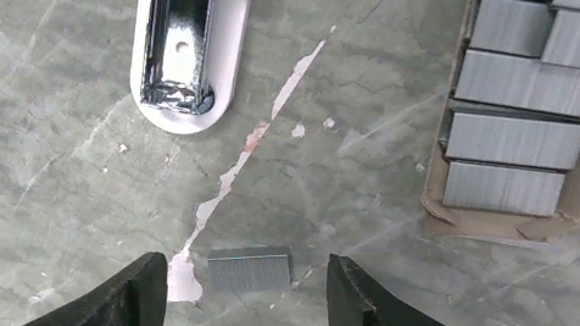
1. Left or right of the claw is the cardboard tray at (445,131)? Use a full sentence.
Compared with the jaws, the cardboard tray at (445,131) is off to the right.
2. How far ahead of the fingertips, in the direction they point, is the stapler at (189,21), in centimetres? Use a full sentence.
The fingertips would draw even with the stapler at (189,21) after a forward move of 3.3 cm.
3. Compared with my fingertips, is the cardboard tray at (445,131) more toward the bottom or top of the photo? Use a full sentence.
The cardboard tray at (445,131) is nearer the top of the photo than the fingertips.
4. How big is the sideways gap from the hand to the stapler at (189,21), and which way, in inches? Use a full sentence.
Relative to the jaws, the side-to-side position of the stapler at (189,21) is 0.5 in to the left.
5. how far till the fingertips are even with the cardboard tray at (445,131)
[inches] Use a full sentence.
The forward distance from the fingertips along the approach axis to the cardboard tray at (445,131) is 1.0 in.
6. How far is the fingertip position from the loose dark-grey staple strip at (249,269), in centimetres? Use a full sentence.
Measured from the fingertips, the loose dark-grey staple strip at (249,269) is 2.0 cm away.
